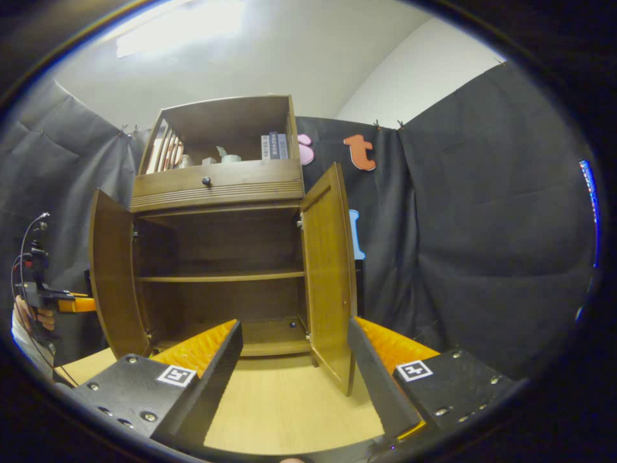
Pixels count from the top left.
Prompt: Need depth of point (468, 223) from the camera.
Response: Approx. 78.7 cm

Prompt: Using depth, how far is point (432, 333) from point (275, 391)?
Response: Approx. 95.7 cm

Prompt: What's the camera depth reading for point (275, 391)?
Response: Approx. 42.4 cm

Prompt: Work out how far point (314, 179) is from the camera's viewpoint.
Response: Approx. 108.6 cm

Prompt: What's the depth of point (432, 333) in this frame?
Response: Approx. 90.7 cm

Prompt: Depth estimate for point (302, 161), please.
Response: Approx. 108.4 cm

Prompt: Check whether the distance from the camera to point (181, 170) is below 30 cm. Answer yes or no.
Response: No

Prompt: what depth is point (292, 181) at
Response: Approx. 60.3 cm

